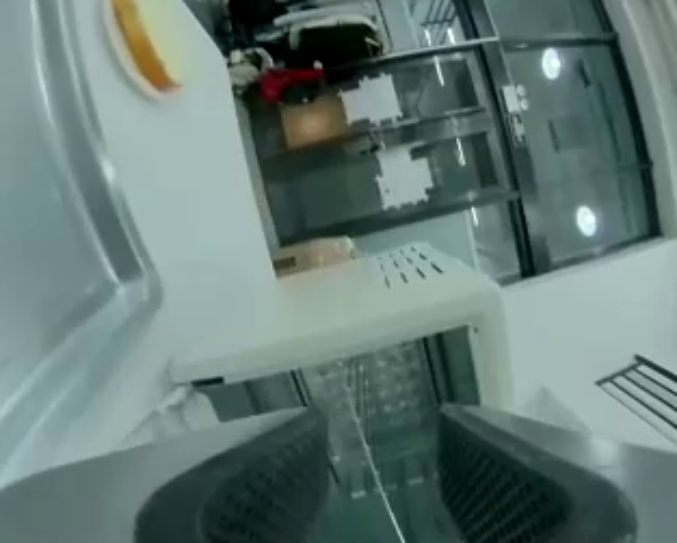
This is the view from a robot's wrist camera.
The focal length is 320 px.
Q1. Depth check: which is nearer the camera, pixel (x=639, y=9) or pixel (x=167, y=262)? Reply in plain English.
A1. The nearer to the camera, of pixel (x=639, y=9) and pixel (x=167, y=262), is pixel (x=167, y=262).

Q2. How far from the camera would you say pixel (x=314, y=215) is, in metres? No need to be exact. Reply in plain English.
A2. In camera coordinates, pixel (x=314, y=215) has a depth of 3.1m.

Q3. Is the separation between pixel (x=267, y=111) and the camera under 1m?
A3. no

Q4. Please report how much more distance separates the camera from pixel (x=295, y=215) than from pixel (x=109, y=55). In metres, please. No need to be exact. Reply in plain English.
A4. Subtracting the depth of pixel (x=109, y=55) from that of pixel (x=295, y=215) gives 2.9m.

